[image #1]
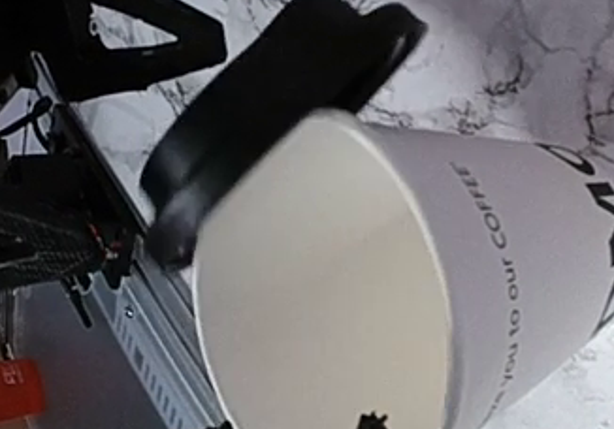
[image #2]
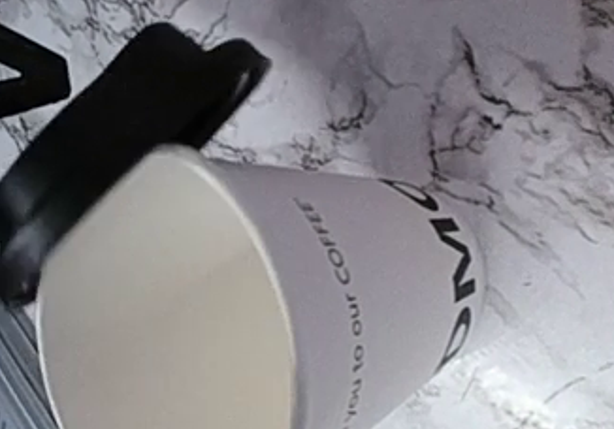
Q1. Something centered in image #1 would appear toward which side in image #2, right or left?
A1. left

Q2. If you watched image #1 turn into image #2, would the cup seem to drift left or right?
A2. left

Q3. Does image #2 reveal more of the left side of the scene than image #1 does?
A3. no

